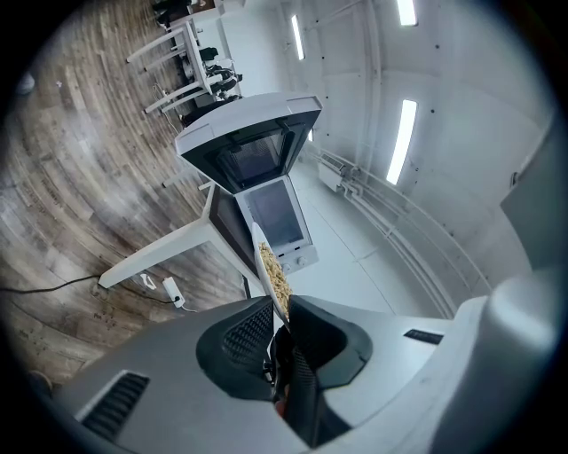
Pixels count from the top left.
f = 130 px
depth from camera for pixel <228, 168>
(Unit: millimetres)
280 millimetres.
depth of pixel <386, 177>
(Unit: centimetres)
173.3 centimetres.
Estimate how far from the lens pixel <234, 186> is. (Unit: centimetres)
41.8 centimetres.
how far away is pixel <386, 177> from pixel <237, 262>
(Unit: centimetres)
236.5 centimetres.
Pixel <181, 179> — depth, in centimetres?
144.7 centimetres.
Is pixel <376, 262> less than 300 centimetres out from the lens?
Yep.
